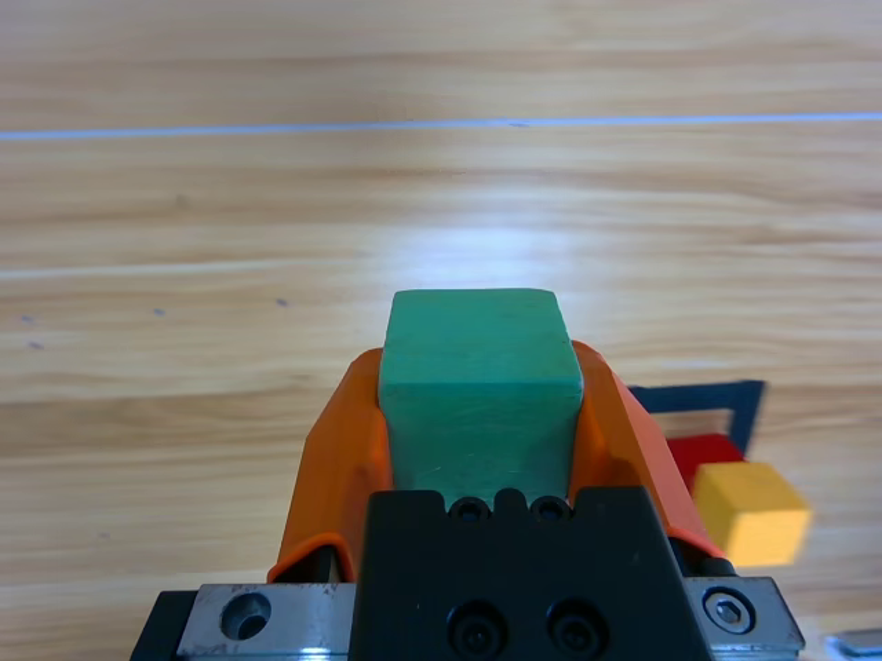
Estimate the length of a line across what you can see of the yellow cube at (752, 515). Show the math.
True size ≈ 5.5 cm
Edges: (752, 463), (752, 566)
Apparent size = 566 - 463 = 103 px
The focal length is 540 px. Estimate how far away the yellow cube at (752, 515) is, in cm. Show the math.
Depth = focal length * true size / apparent size = 540 * 5.5 / 103 = 28.8 cm
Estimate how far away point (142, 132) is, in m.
0.257
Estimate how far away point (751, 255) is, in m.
0.303
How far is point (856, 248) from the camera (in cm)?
30.6
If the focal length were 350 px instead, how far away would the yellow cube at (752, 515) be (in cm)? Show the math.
Depth = focal length * true size / apparent size = 350 * 5.5 / 103 = 18.7 cm
